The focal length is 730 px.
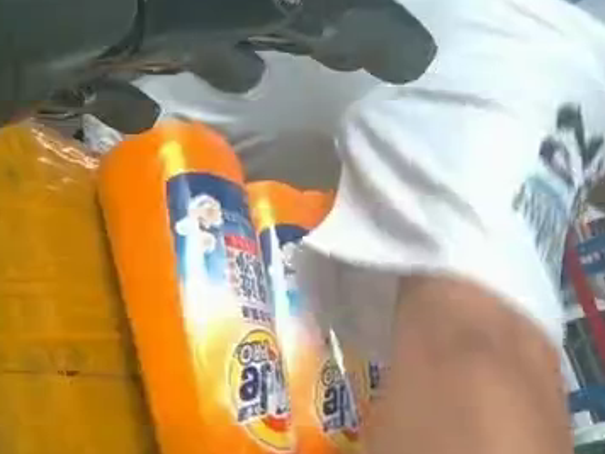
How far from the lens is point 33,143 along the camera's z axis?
400 mm

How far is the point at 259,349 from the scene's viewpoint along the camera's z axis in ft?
1.305

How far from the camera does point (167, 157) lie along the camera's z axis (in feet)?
1.358

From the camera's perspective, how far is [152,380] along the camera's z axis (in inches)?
14.71

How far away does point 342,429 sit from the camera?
444 millimetres

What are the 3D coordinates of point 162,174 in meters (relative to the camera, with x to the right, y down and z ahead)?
(-0.079, -0.029, 0.408)

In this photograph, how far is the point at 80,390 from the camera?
1.160ft

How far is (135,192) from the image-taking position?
1.328 feet

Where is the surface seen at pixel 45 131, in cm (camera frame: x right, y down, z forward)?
(-14.8, -5.4, 41.3)

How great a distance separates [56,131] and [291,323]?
0.184 meters

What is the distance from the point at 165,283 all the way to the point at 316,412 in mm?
129

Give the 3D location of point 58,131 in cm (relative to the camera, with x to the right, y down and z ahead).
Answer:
(-14.5, -5.6, 42.7)

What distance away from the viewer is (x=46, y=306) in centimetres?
35.6

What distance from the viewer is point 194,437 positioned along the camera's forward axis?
0.357 metres
